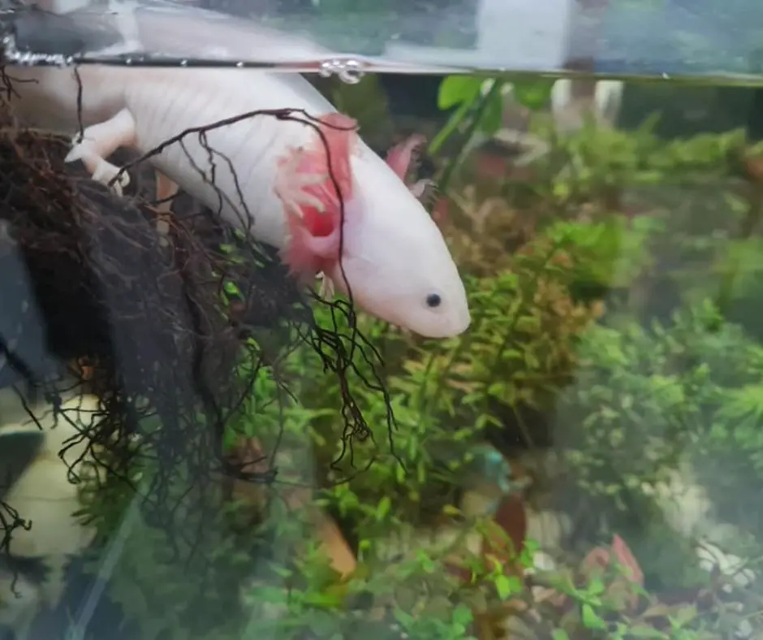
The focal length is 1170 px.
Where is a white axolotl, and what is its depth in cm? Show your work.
Pixel: (266, 176)
Opposite edges: (10, 69), (461, 280)
Apparent span = √((461 − 10)² + (280 − 69)²) = 498 px
True span ≈ 13.6 cm
Distance = focal length × true span ÷ apparent span = 1170 × 13.6 ÷ 498 = 32.0 cm
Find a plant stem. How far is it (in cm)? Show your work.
Pixel: (470, 131)
Opposite edges: (440, 191), (496, 80)
Apparent span = √((496 − 440)² + (191 − 80)²) = 124 px
True span ≈ 4.1 cm
Distance = focal length × true span ÷ apparent span = 1170 × 4.1 ÷ 124 = 38.7 cm
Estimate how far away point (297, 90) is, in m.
0.326
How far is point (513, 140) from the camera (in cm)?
40.3
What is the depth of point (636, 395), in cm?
39.7
